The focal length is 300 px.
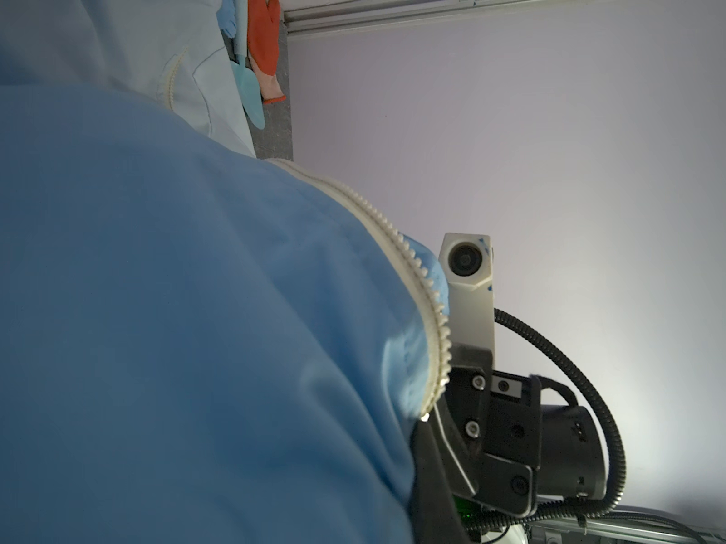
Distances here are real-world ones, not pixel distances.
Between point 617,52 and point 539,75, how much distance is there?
135mm

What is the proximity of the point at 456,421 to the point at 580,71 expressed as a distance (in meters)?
0.68

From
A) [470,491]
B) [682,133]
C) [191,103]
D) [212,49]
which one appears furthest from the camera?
[682,133]

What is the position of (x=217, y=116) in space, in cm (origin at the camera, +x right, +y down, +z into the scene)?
(-18.1, -18.5, 40.6)

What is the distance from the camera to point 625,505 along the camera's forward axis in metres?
0.64

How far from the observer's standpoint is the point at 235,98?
1.445 ft

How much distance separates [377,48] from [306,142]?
0.24 m

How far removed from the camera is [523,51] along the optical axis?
55.5 centimetres

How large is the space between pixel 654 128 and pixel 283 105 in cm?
70.9

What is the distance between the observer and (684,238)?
1.746 ft

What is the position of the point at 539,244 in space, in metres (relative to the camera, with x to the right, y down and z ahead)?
(0.375, -0.055, 0.611)

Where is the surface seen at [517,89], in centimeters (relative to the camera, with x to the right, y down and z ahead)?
(30.7, -33.7, 57.1)

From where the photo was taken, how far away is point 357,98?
66.4cm

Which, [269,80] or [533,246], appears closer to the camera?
[269,80]

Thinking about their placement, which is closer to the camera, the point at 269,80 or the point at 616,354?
the point at 269,80

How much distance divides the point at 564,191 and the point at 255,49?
61.1 centimetres

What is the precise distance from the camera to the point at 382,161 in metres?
0.67

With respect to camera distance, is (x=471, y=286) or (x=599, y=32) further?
(x=599, y=32)

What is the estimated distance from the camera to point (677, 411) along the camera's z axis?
1.928ft

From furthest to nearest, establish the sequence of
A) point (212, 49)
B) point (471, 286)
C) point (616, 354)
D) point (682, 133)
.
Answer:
point (616, 354) → point (682, 133) → point (212, 49) → point (471, 286)

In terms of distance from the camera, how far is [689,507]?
60.7cm

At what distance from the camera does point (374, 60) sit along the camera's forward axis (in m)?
0.64

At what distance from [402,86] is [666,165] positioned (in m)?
0.53
